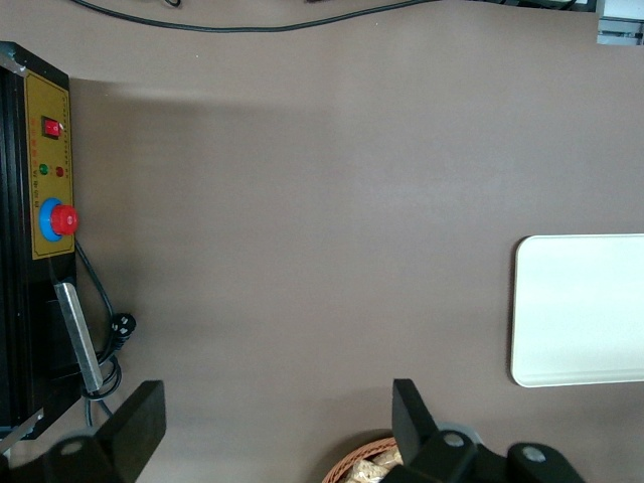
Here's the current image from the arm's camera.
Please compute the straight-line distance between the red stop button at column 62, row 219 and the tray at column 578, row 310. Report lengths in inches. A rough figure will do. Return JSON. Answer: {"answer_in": 31}
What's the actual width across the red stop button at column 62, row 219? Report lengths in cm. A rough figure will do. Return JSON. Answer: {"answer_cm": 3}
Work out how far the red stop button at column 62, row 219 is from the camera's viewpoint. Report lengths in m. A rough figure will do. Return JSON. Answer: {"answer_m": 0.47}
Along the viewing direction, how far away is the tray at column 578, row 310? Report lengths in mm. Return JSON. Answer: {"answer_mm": 651}
